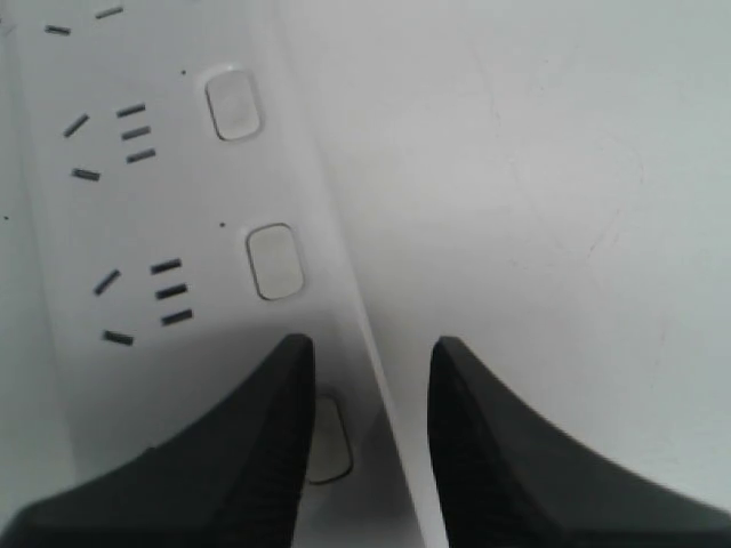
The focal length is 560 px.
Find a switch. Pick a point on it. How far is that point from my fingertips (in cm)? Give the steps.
Where the fingertips would meet: pixel (372, 407), depth ~ 12.0 cm
Switch: pixel (331, 440), depth ~ 12.1 cm
Forward = object depth - fingertip depth = 12.1 - 12.0 = 0.1 cm
Right of the fingertips ~ -0.9 cm
Down from the fingertips ~ 0.7 cm
Distance = sqrt(forward**2 + right**2 + down**2) = sqrt(0.1**2 + (-0.9)**2 + 0.7**2) = 1.1 cm
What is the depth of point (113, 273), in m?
0.126
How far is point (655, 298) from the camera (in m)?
0.142
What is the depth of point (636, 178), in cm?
14.7
